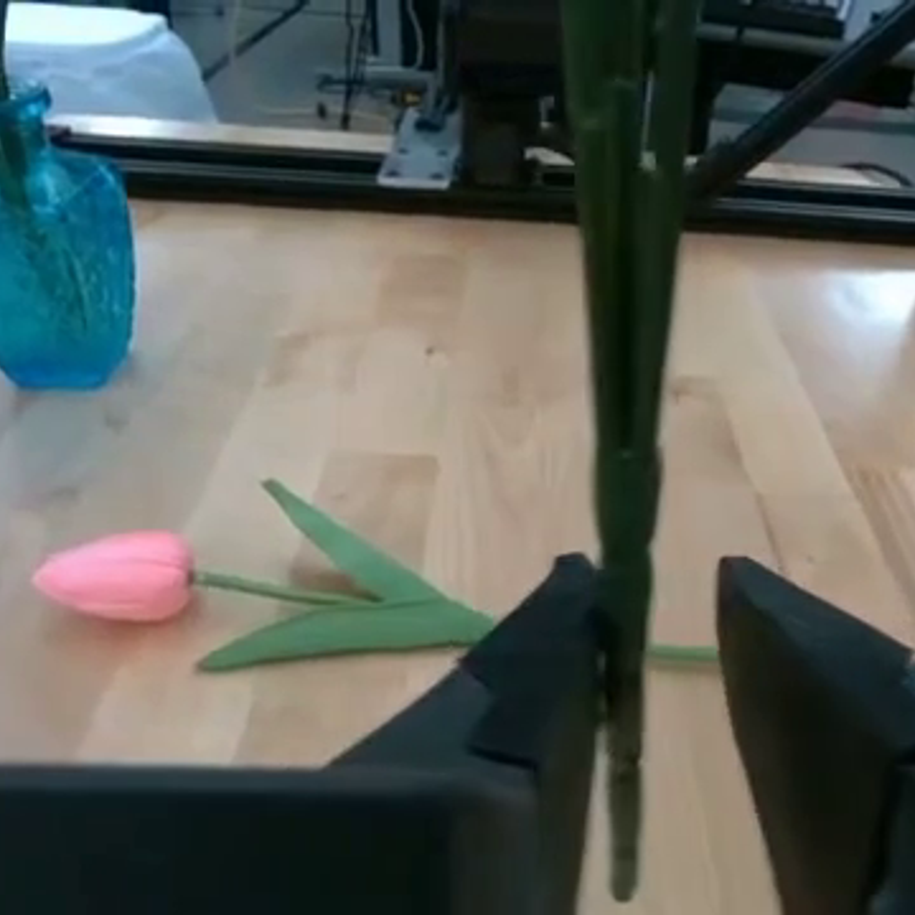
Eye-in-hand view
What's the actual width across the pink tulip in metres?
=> About 0.028 m.
